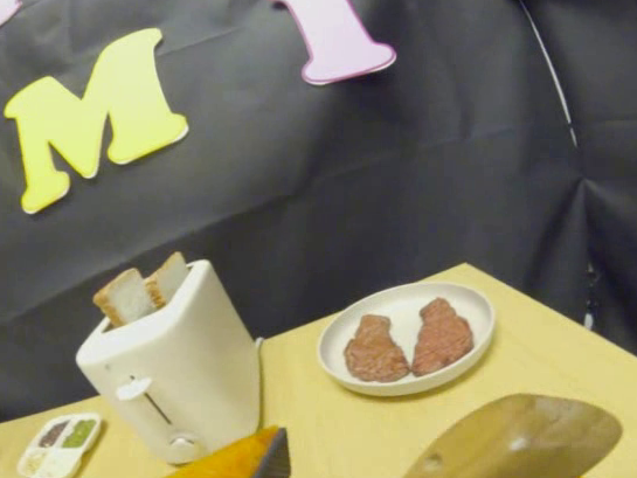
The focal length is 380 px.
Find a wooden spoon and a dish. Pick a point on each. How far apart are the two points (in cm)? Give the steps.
Wooden spoon: pixel (526, 444), depth ≈ 6.6 cm
Dish: pixel (401, 300), depth ≈ 49.8 cm
Offset in the image plane ≈ 2.0 cm
Depth offset = 49.8 - 6.6 = 43.2 cm
Distance = √(offset in the image plane² + depth offset²) = √(2.0² + 43.2²) = 43.2 cm
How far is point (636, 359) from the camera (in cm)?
28.0
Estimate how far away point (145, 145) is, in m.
0.519
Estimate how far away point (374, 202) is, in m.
0.638
